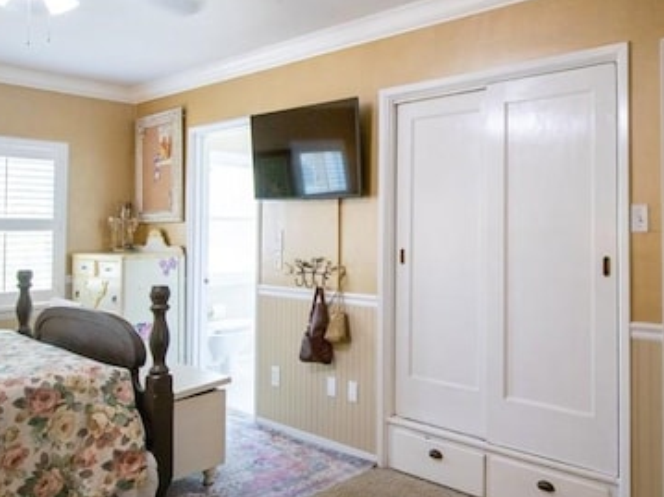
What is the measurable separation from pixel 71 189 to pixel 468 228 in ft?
11.3

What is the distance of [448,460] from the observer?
2.98m

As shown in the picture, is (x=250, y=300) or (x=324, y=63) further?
(x=250, y=300)

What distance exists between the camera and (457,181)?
2.97 m

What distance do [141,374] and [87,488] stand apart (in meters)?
0.59

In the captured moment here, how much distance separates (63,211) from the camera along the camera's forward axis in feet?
15.8

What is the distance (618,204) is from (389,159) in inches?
51.5

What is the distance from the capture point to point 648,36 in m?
2.21

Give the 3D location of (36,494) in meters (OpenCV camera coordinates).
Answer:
(-1.08, 0.90, 2.31)

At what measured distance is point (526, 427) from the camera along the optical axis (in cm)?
270

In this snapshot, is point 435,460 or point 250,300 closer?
point 435,460

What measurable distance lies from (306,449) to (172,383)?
3.67 ft

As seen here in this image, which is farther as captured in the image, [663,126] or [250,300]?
[250,300]

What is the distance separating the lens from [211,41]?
3.76 metres

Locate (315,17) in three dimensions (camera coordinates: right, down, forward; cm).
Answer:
(-9, -133, 323)

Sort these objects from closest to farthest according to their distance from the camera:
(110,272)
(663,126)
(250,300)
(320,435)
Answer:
(663,126)
(320,435)
(110,272)
(250,300)

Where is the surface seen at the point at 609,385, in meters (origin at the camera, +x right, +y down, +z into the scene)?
(1.20, 0.59, 2.40)

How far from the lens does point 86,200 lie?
4971 mm

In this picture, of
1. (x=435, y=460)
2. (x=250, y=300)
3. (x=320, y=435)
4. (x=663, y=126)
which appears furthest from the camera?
(x=250, y=300)

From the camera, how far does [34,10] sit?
130 inches

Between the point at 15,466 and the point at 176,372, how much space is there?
3.16ft

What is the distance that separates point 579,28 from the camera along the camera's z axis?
2.41 metres

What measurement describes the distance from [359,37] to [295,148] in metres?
0.78
